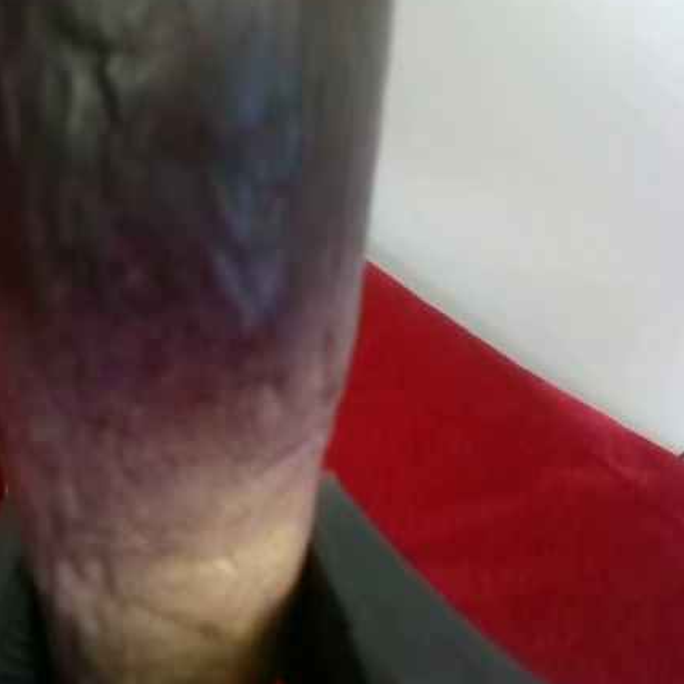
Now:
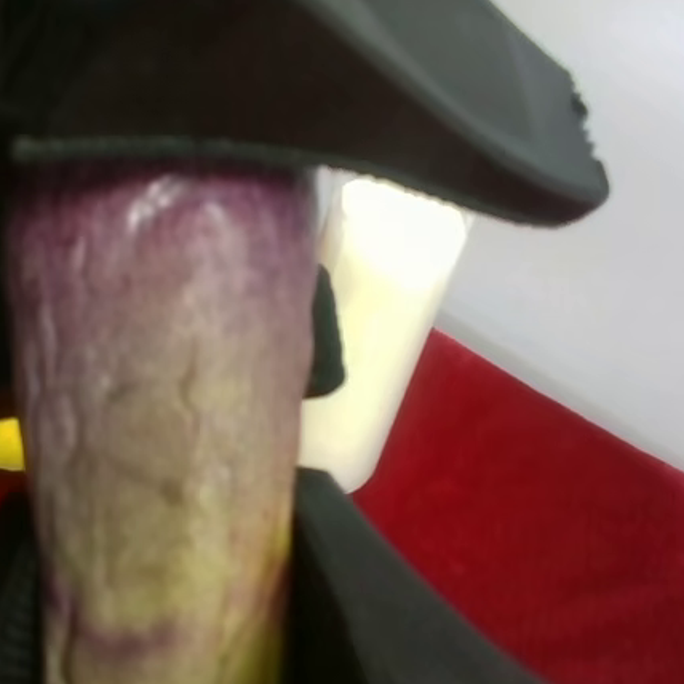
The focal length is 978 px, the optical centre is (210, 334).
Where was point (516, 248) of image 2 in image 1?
[420, 157]
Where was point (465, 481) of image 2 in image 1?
[348, 386]
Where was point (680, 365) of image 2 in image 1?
[567, 284]
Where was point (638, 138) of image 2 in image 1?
[549, 46]
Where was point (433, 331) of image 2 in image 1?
hidden
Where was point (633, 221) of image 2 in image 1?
[536, 134]
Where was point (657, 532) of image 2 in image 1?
[529, 446]
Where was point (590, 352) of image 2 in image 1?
[482, 267]
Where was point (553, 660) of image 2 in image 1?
[417, 563]
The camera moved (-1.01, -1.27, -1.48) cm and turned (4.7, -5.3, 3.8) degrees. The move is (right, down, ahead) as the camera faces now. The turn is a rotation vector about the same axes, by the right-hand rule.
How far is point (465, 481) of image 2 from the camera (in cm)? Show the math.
Match in image 1: (348, 386)
Lens distortion: small
Corrected for the turn = (348, 386) rotated by (-4.7, 5.3, -3.8) degrees = (449, 456)
Shift in y = 456 - 481 = -25 px
Pixels from centre = 456 - 334 = 122 px
Depth = (focal length * move down - pixels from centre * move ahead) / shift = (978 * (-1.27) - 122 * (-1.48)) / (-25) = (-1242.06 - (-180.56)) / (-25) = -1061.5 / (-25) = 42.5 cm
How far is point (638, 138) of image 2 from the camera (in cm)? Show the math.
Match in image 1: (549, 46)
Lens distortion: small
Corrected for the turn = (549, 46) rotated by (-4.7, 5.3, -3.8) degrees = (627, 98)
Shift in y = 98 - 138 = -40 px
Pixels from centre = 98 - 334 = -236 px
Depth = (focal length * move down - pixels from centre * move ahead) / shift = (978 * (-1.27) - (-236) * (-1.48)) / (-40) = (-1242.06 - 349.28) / (-40) = -1591.34 / (-40) = 39.8 cm
